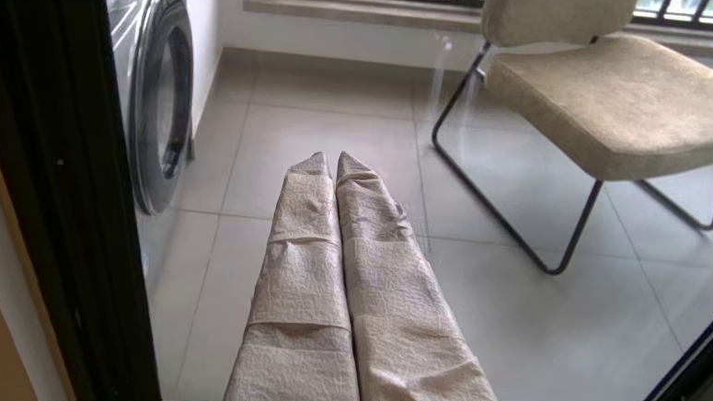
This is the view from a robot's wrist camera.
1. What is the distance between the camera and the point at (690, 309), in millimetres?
About 1687 mm.
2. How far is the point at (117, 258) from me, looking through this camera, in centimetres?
About 83.9 cm.
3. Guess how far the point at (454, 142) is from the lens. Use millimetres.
About 2077 mm.
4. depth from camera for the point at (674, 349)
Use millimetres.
About 1554 mm.
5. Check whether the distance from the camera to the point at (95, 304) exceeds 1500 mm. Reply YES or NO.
NO.
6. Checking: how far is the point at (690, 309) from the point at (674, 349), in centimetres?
About 18.4 cm.
